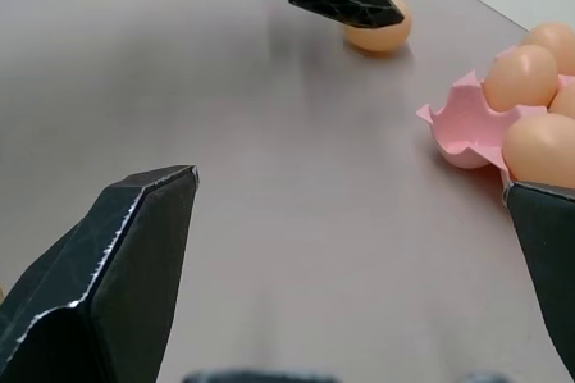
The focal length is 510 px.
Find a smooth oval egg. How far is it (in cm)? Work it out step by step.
Position in the image: (523, 77)
Edges: (482, 82), (557, 73)
Size in pixels = √((557 − 482)² + (82 − 73)²) = 76 px
Actual size ≈ 4.2 cm
Depth = focal length × actual size / size in pixels = 510 × 4.2 / 76 = 28.2 cm
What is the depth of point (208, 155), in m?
0.28
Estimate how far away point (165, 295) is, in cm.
8.1
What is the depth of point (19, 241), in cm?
23.4
